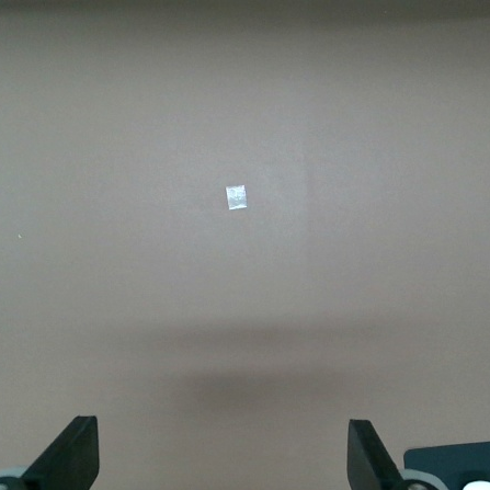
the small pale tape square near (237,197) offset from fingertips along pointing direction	40.5 centimeters.
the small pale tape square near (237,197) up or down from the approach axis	Up.
